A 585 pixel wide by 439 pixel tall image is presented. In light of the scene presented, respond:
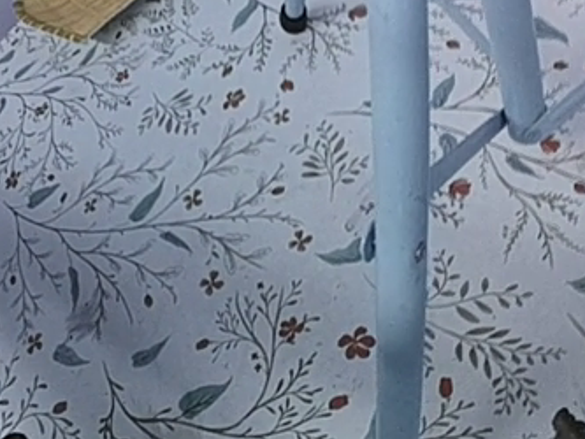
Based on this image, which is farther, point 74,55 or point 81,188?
point 74,55

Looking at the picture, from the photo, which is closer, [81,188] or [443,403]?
[443,403]

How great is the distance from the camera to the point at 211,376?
0.30m

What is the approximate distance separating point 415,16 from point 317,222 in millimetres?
210

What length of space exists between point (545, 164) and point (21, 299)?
33.9cm

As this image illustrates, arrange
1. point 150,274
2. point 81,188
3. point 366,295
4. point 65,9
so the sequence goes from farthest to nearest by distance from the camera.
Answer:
1. point 65,9
2. point 81,188
3. point 150,274
4. point 366,295

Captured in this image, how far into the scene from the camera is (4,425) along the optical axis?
1.092 feet

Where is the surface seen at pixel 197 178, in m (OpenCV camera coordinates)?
(-0.060, -0.026, 0.376)

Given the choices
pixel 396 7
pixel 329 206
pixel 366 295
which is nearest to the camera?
pixel 396 7

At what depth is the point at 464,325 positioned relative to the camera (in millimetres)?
262

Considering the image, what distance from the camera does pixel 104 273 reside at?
36.5cm

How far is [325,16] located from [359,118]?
0.10m

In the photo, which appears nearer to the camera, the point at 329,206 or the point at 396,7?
the point at 396,7

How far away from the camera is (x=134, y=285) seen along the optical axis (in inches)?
13.78

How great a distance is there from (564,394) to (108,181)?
32.0 centimetres

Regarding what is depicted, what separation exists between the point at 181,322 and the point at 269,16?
0.24 m

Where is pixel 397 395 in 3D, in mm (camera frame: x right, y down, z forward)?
(29, 50, 162)

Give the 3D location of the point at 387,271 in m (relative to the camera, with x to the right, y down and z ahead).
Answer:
(0.023, 0.013, 0.144)

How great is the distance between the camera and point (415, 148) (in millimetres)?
130

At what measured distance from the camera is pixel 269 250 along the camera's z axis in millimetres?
325

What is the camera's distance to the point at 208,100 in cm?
41.0

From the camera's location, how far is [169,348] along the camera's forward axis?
0.32 m

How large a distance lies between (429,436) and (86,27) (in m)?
0.43
